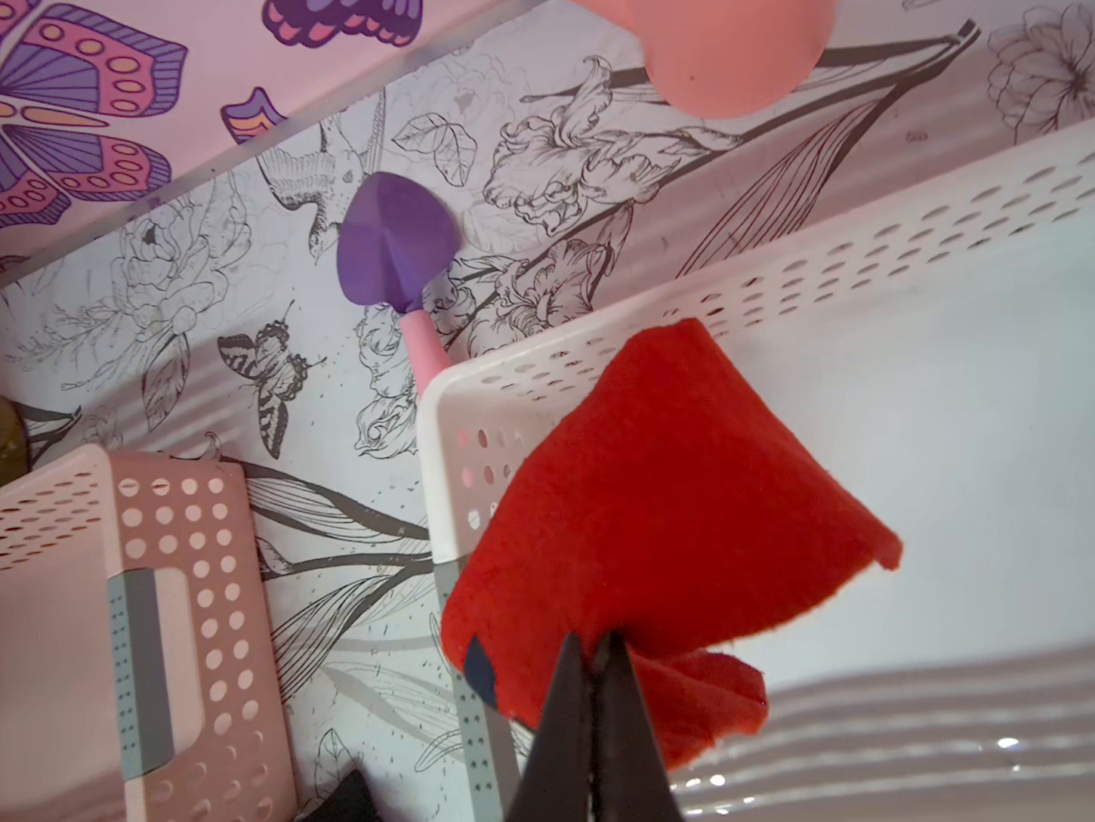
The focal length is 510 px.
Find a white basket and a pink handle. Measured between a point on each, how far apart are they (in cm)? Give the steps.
White basket: at (1034, 345), depth ≈ 20.5 cm
Pink handle: at (419, 332), depth ≈ 27.0 cm
Difference in the image plane ≈ 27.0 cm
Depth difference = 27.0 - 20.5 = 6.5 cm
Straight-line distance = √(difference in the image plane² + depth difference²) = √(27.0² + 6.5²) = 27.8 cm
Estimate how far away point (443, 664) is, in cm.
26.7
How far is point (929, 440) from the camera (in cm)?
21.1
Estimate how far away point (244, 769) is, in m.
0.26
